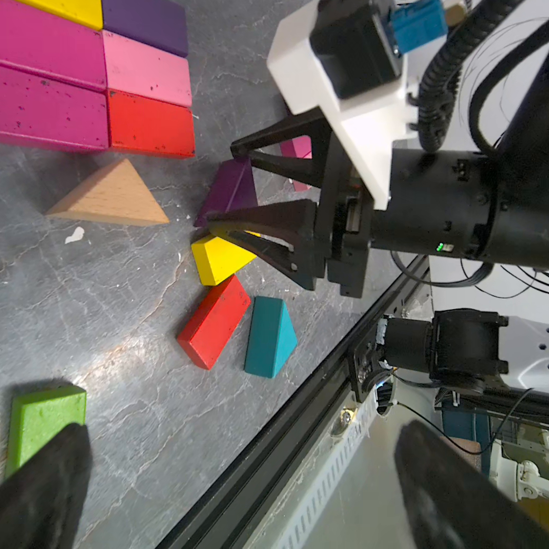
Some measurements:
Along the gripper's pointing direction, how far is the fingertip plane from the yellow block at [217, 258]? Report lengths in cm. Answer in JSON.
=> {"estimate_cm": 15.3}
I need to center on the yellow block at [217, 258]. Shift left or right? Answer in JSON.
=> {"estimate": "left"}
